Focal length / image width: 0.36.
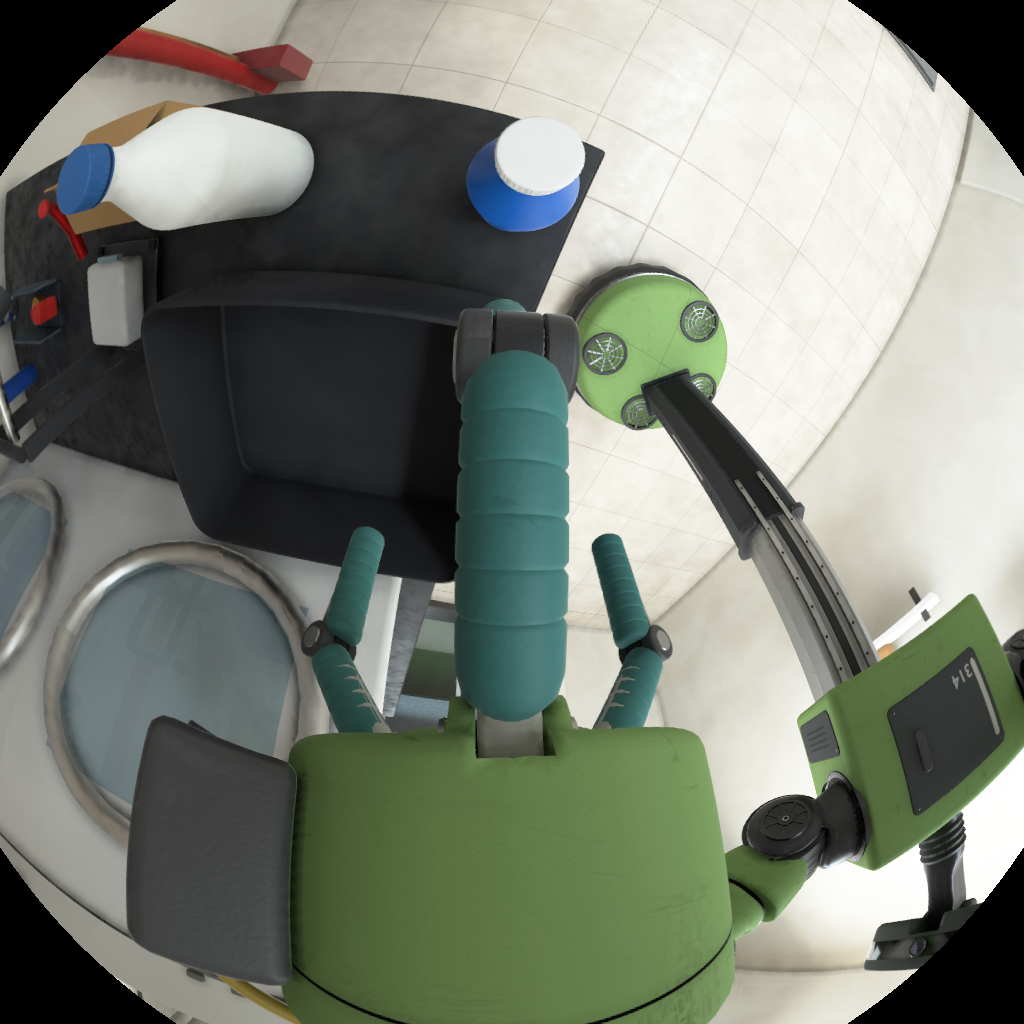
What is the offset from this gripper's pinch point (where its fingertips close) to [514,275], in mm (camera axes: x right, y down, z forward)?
(10, -229, 190)

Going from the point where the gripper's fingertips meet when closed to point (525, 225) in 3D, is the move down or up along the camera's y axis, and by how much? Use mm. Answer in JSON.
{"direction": "up", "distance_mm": 157}

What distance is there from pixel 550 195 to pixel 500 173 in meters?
0.043

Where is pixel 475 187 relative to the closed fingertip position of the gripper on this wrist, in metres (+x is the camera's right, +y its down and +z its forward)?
(-0.013, -0.170, 0.018)

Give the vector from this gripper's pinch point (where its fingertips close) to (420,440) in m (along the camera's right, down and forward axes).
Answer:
(-0.108, -0.080, 0.317)

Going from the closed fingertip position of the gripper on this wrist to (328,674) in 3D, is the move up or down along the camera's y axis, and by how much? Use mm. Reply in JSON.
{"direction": "down", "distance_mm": 58}

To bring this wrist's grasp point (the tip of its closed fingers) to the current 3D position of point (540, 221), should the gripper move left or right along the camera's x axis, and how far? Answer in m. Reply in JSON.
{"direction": "right", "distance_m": 0.023}

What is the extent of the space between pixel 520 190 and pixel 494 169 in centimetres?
4.2

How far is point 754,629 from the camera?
1721 millimetres

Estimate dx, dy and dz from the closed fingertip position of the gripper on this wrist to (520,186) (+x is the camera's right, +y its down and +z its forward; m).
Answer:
(0.010, -0.113, -0.030)

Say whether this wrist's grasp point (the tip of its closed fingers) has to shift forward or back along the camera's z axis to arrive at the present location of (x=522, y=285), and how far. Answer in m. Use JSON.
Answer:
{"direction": "forward", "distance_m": 0.197}

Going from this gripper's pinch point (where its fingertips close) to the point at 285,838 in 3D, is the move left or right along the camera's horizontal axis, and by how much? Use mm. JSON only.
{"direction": "left", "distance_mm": 21}

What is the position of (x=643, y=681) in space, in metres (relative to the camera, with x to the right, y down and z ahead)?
(0.040, 0.052, 0.100)

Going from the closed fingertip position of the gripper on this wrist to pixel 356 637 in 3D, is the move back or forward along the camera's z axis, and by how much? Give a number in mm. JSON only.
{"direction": "back", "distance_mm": 19}

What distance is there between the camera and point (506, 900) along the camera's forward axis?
2.1cm

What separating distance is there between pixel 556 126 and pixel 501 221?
0.305 ft

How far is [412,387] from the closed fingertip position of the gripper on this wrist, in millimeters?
317

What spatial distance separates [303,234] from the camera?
26.2 centimetres

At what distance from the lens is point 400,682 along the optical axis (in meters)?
1.027

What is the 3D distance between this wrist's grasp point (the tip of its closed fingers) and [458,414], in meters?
0.319
